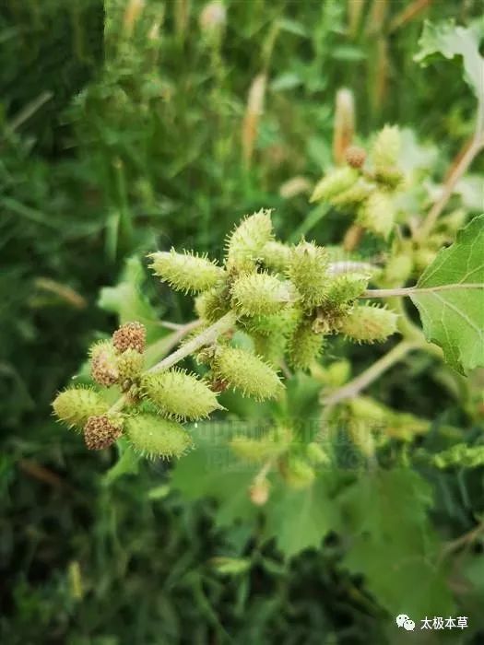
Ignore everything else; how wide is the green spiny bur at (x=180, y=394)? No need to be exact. The physical width of the green spiny bur at (x=180, y=394) comes out to 1 cm.
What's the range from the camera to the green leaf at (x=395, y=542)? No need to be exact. In this image, the depth of the green leaf at (x=395, y=542) is roughly 33 cm.
